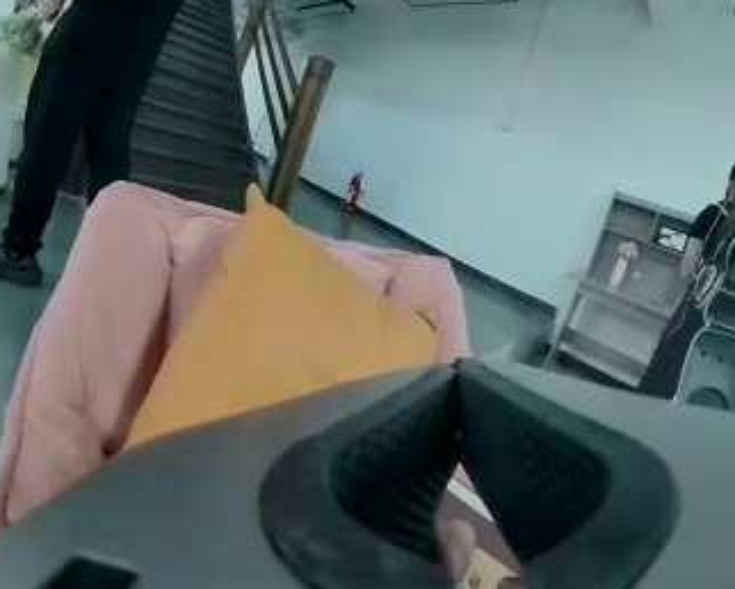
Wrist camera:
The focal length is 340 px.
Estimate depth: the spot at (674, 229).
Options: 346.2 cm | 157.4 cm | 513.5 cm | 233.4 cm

157.4 cm

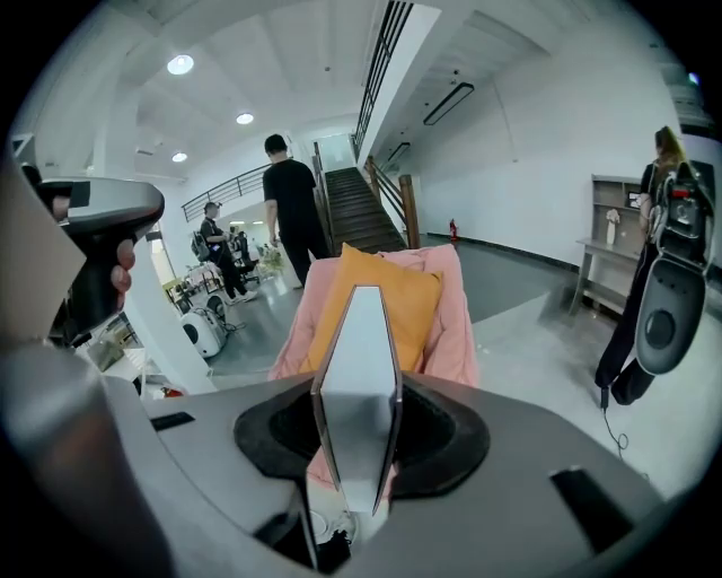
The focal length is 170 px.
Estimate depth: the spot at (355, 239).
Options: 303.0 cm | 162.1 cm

303.0 cm

